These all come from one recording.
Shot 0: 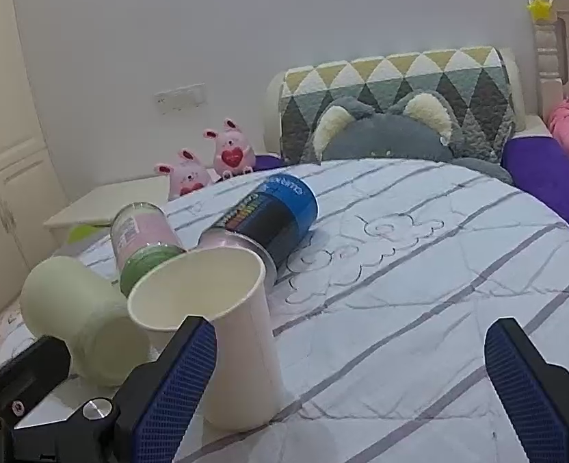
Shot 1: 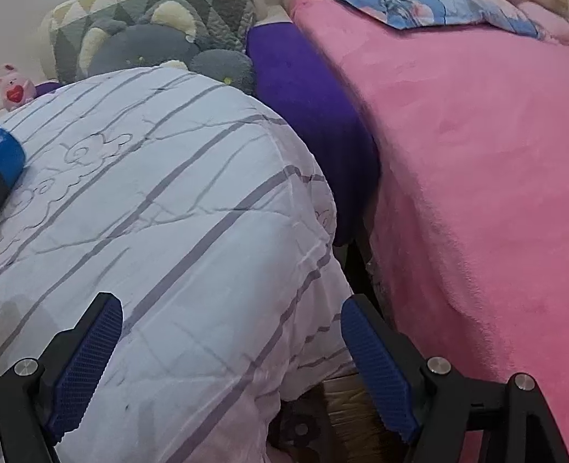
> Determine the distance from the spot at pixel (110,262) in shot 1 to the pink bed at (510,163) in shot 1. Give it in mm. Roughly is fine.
Around 520 mm.
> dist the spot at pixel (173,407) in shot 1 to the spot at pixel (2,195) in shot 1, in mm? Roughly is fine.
Around 254 mm.
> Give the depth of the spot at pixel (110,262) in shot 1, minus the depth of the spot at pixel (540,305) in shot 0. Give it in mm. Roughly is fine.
-52 mm.
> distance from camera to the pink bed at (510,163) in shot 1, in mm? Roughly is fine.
Around 420 mm.
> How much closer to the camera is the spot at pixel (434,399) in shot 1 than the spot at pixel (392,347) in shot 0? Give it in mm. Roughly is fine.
173 mm.
